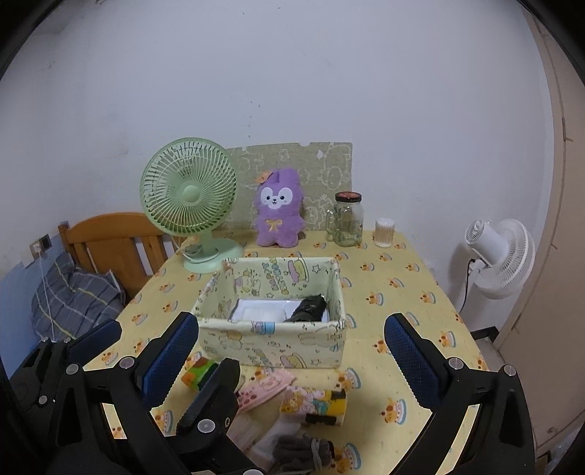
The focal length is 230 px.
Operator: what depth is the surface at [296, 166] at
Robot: 62.8cm
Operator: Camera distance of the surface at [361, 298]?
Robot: 41.0cm
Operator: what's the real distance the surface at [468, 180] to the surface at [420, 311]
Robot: 56.9cm
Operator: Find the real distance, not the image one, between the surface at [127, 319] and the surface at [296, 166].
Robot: 59.2cm
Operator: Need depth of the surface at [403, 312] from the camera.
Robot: 36.0cm
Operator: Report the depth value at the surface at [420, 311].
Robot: 35.6cm
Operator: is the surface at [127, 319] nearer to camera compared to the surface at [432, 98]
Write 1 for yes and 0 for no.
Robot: 1
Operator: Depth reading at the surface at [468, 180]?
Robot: 57.9cm
